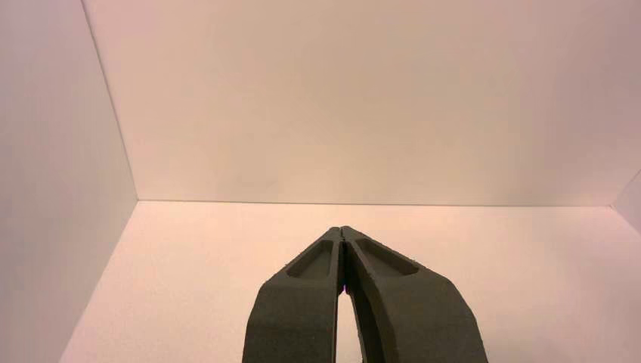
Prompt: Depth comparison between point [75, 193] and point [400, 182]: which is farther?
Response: point [400, 182]

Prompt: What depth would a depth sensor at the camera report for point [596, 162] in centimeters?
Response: 63.8

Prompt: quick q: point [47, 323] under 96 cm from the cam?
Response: yes

